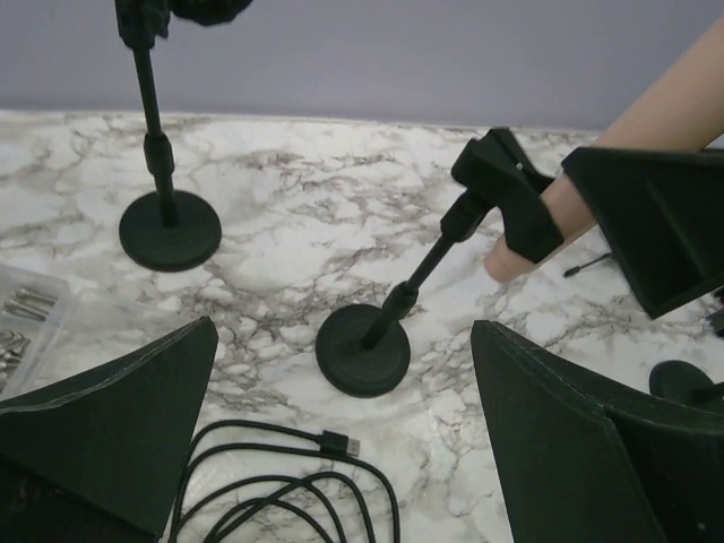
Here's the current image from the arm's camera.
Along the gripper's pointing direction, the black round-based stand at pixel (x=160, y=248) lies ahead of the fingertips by 25.6 cm.
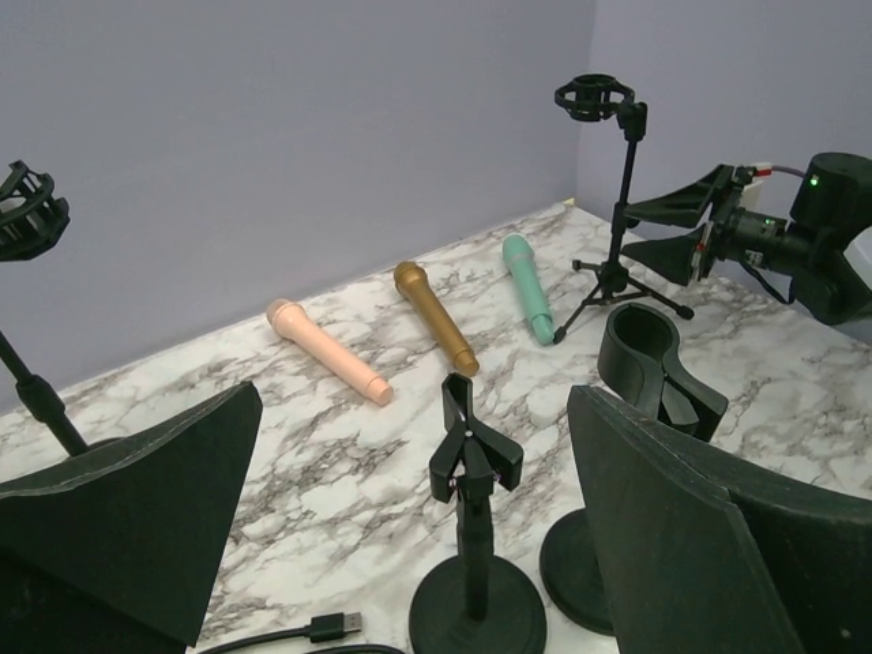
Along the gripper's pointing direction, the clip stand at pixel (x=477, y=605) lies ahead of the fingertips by 1.8 cm.
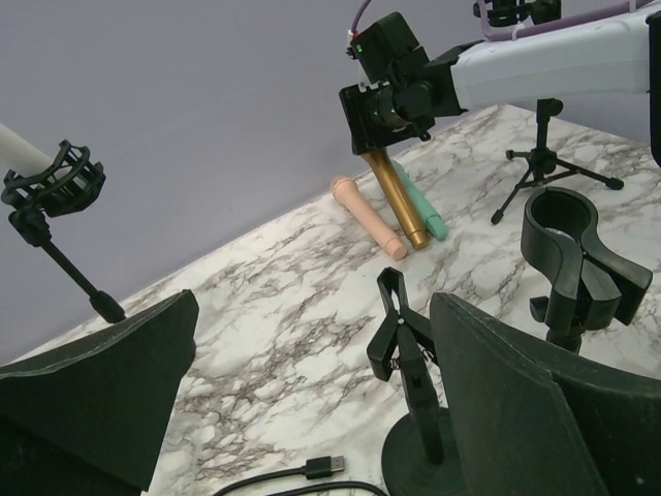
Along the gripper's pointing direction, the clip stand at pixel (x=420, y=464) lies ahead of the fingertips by 1.0 cm.
